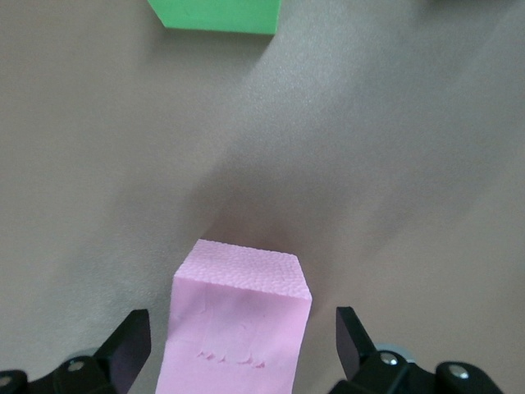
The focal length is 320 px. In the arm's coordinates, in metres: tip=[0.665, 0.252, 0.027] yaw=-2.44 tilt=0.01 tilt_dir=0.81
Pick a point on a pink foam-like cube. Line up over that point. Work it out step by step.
Pink foam-like cube: at (241, 300)
Where the gripper would land: (243, 313)
Error right in the image ≈ 0.001 m
Error up in the image ≈ 0.020 m
Image right, in the arm's axes = (cos(yaw), sin(yaw)) = (cos(-2.44), sin(-2.44)) = (-0.764, -0.645)
Image up, in the arm's axes = (-sin(yaw), cos(yaw)) = (0.645, -0.764)
Move = error right × image right + error up × image up = 0.001 × (-0.764, -0.645) + 0.020 × (0.645, -0.764) = (0.012, -0.016) m
Goal = tip + move = (0.665, 0.252) + (0.012, -0.016) = (0.677, 0.236) m
Length of the move = √(0.012² + (-0.016)²) = 0.02000 m
Lined up before moving (within 0.02 m)? 0.02000 ≥ 0.02, so no
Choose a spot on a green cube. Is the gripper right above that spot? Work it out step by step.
Green cube: at (256, 16)
Where the gripper would land: (243, 313)
Error right in the image ≈ 0.008 m
Error up in the image ≈ 0.149 m
Image right, in the arm's axes = (cos(yaw), sin(yaw)) = (cos(-2.44), sin(-2.44)) = (-0.764, -0.645)
Image up, in the arm's axes = (-sin(yaw), cos(yaw)) = (0.645, -0.764)
Move = error right × image right + error up × image up = 0.008 × (-0.764, -0.645) + 0.149 × (0.645, -0.764) = (0.090, -0.119) m
Goal = tip + move = (0.665, 0.252) + (0.090, -0.119) = (0.755, 0.133) m
Length of the move = √(0.090² + (-0.119)²) = 0.149 m
Lined up (within 0.02 m)? 0.149 ≥ 0.02, so no
